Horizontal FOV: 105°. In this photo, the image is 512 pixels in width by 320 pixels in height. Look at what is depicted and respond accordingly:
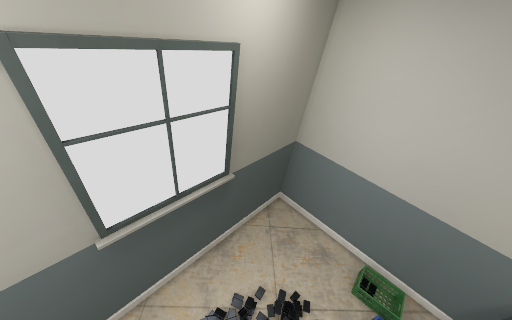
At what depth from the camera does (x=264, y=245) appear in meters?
2.352

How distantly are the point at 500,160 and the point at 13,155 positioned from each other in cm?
262.5

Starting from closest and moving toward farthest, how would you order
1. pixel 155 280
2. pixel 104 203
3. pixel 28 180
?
1. pixel 28 180
2. pixel 104 203
3. pixel 155 280

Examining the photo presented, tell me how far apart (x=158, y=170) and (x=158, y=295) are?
1368 millimetres

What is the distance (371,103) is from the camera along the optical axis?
69.04 inches

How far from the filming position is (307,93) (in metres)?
2.065

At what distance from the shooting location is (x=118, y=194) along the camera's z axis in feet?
3.529

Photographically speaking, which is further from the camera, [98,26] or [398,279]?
[398,279]

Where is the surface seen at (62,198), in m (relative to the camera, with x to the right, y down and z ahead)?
(-0.881, 0.175, 0.894)

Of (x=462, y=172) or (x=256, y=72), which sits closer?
(x=256, y=72)

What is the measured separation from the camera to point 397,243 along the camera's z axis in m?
2.030

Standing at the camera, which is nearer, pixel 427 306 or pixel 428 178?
pixel 428 178

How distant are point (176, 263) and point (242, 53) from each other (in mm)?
1903

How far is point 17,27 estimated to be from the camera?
0.581 m

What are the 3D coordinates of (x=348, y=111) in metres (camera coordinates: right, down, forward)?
(0.901, -0.472, 1.912)

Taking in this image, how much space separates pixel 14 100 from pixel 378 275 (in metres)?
2.925

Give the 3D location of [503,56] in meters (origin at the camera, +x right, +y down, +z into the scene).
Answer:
(1.498, -0.626, 1.188)

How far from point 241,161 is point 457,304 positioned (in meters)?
2.425

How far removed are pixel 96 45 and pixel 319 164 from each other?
2.165 metres

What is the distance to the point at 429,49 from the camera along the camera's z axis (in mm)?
1391

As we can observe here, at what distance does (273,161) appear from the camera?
2.295 metres

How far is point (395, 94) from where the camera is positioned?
1613mm

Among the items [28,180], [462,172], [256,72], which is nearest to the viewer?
[28,180]
